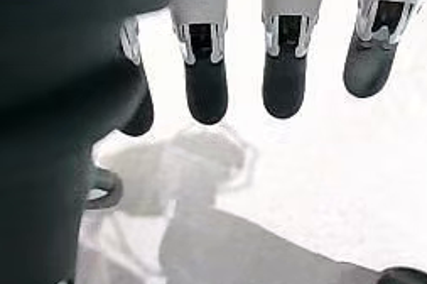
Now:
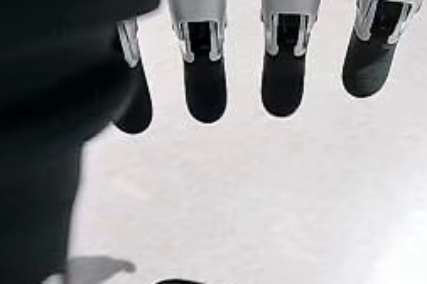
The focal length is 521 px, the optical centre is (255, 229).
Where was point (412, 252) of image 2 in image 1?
out of view
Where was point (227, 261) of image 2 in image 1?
out of view
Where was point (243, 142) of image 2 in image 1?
out of view
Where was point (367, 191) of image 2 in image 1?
out of view
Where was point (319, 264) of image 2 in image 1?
out of view
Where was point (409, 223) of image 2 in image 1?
out of view
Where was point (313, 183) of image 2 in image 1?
out of view
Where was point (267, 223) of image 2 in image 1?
out of view
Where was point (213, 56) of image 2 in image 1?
on the gripper
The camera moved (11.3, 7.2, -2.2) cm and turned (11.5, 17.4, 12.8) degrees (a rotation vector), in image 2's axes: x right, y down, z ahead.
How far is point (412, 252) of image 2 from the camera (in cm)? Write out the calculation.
Match in image 1: out of view, so can't triangulate
Depth ~ 66.7 cm
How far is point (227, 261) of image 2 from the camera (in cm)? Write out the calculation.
Match in image 1: out of view, so can't triangulate
Depth ~ 68.7 cm
